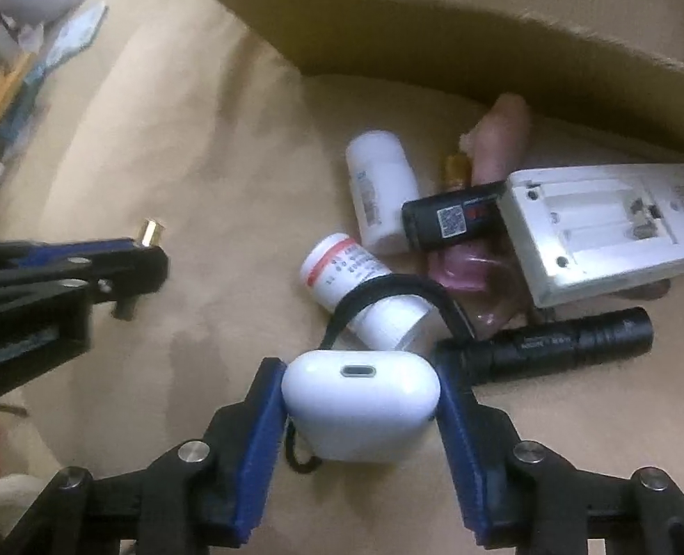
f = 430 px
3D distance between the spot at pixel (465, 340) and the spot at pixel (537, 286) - 3 centimetres
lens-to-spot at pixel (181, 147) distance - 22 centimetres
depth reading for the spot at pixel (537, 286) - 13 centimetres
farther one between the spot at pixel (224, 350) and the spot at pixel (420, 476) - The spot at pixel (224, 350)
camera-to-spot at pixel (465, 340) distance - 14 centimetres
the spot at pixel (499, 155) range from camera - 16 centimetres
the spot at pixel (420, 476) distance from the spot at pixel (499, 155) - 13 centimetres
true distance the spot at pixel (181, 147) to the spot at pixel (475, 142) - 16 centimetres
